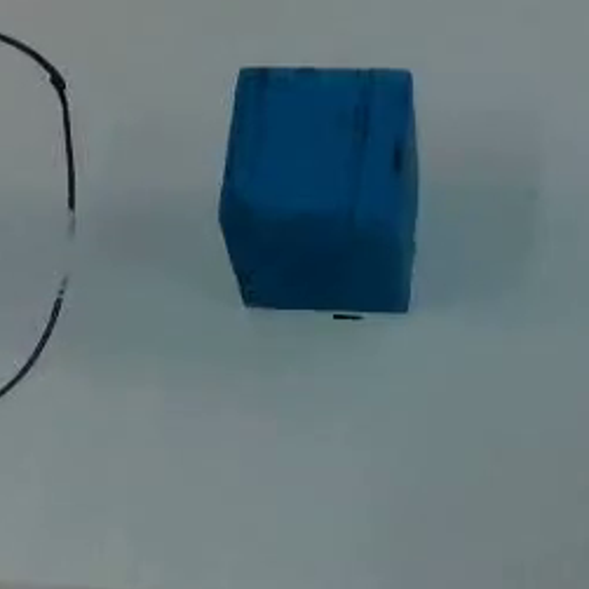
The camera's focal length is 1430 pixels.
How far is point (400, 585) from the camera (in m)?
0.384
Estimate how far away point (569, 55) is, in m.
0.453
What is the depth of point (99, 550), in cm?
39.7
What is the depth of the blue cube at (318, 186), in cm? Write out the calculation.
True size ≈ 6.7 cm
Endpoints: (315, 310), (321, 70)
Size in the image = √((321 − 315)² + (310 − 70)²) = 240 px
Distance from the camera = focal length × true size ÷ size in the image = 1430 × 6.7 ÷ 240 = 39.9 cm
